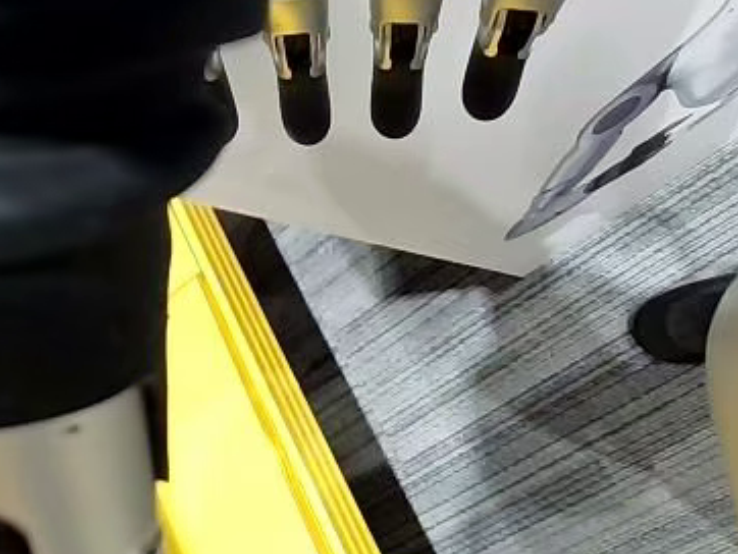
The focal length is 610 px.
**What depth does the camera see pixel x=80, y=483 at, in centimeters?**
roughly 6.6 cm

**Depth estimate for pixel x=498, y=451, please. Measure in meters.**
roughly 0.553 m

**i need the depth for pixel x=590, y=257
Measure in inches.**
roughly 20.6 in

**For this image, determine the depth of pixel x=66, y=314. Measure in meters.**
roughly 0.057 m

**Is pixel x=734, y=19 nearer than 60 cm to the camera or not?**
yes

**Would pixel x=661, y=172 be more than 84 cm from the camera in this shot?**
no

